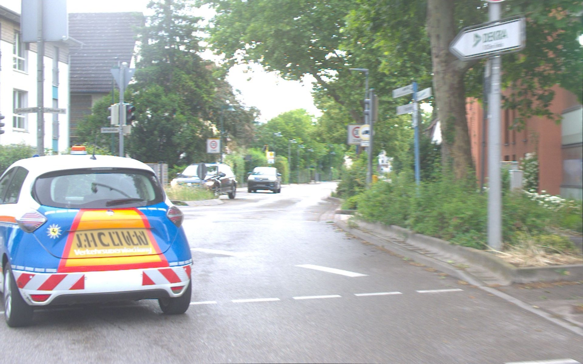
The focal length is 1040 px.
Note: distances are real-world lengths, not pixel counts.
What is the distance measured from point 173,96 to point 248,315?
53061mm

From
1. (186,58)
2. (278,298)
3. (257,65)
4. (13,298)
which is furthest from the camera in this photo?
(186,58)

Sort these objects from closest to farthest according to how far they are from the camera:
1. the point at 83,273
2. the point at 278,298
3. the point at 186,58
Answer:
the point at 83,273, the point at 278,298, the point at 186,58

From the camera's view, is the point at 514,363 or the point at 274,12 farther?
the point at 274,12

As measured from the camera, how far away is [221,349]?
8.27 metres

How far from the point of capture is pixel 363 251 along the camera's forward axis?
51.9ft

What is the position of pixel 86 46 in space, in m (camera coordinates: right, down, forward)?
(-13.33, -8.62, 68.37)

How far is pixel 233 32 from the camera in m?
45.7

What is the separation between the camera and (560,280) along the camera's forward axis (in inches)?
452

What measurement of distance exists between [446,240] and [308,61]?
29310 millimetres

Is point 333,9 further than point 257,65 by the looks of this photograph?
No

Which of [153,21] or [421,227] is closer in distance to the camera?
[421,227]

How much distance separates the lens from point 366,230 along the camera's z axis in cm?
1871

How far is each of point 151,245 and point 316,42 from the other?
37.4 meters

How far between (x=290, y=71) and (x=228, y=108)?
69.5 ft

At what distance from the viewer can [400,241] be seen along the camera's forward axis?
16.4 m

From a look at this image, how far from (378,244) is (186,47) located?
1924 inches

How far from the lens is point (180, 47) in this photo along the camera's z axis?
65.1 metres

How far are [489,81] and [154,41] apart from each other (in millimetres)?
46962

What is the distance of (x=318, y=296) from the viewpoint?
1101 centimetres

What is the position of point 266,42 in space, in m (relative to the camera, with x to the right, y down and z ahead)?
(-1.04, -6.04, 46.68)

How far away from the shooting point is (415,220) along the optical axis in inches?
646

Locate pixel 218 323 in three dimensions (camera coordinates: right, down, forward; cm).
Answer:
(-63, 129, 930)
